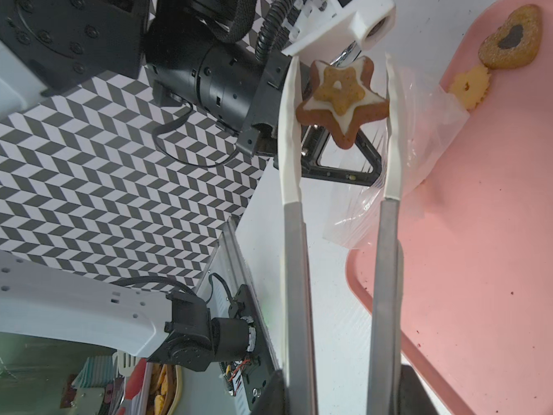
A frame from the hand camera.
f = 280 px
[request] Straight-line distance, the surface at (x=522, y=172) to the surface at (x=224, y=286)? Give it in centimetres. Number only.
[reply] 48.0
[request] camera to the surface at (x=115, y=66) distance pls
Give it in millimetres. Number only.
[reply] 222
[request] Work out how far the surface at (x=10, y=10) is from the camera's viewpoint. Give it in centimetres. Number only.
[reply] 20.1
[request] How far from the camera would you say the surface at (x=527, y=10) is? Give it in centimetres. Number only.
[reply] 21.6
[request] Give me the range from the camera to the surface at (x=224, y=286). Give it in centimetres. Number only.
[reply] 53.9
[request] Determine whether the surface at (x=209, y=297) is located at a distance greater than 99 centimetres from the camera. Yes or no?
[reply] no
